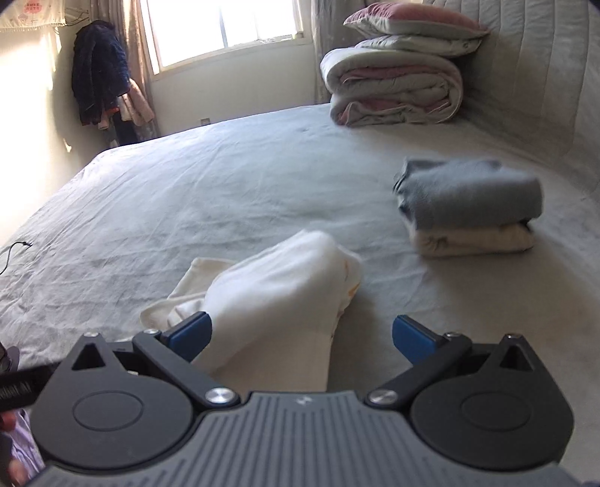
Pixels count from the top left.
Checking: how far is the spot at column 348, row 290 from my camera right now?
A. 0.285 m
B. 0.449 m
A
What's the range from the camera to the spot at column 239, row 353?
A. 0.194 m
B. 0.284 m
A
Could you estimate how much farther the spot at column 133, row 37 is from the camera than the spot at column 107, row 335?
A. 2.183 m
B. 1.282 m
C. 3.717 m
B
From where the camera is, is the spot at column 431, row 224 the more distant one compared to the spot at column 533, row 222?
A. Yes
B. No
B
